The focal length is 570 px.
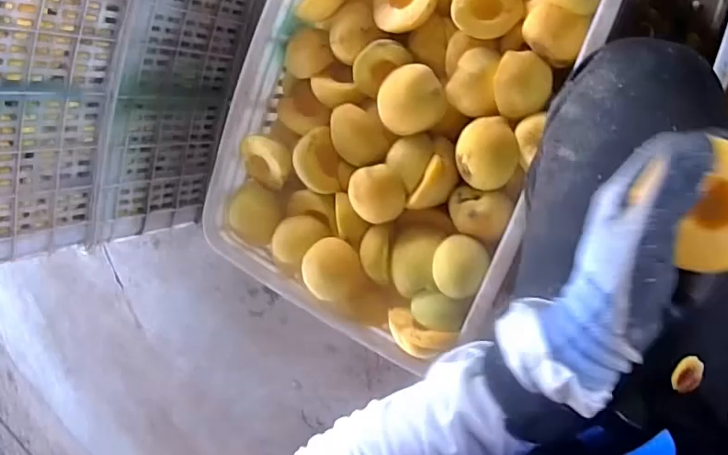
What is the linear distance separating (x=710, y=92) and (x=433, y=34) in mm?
308

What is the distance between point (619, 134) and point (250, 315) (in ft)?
2.784

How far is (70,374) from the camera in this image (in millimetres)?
1397

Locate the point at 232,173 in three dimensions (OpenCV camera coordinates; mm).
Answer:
(-161, -62, 669)

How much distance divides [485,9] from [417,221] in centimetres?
22.9

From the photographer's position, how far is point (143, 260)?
115.5cm

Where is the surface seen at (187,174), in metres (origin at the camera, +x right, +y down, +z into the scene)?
(-0.317, -0.085, 0.973)

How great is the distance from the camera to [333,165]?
62.1cm

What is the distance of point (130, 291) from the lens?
3.903ft

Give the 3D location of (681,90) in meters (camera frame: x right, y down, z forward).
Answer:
(0.212, -0.090, 0.330)

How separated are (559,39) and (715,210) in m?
0.296

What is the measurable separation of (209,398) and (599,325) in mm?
1066

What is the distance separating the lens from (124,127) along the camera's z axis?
804 millimetres

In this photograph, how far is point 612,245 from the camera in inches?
10.13

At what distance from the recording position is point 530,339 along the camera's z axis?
283 mm

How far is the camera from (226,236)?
0.682 meters

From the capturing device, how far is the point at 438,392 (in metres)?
0.311
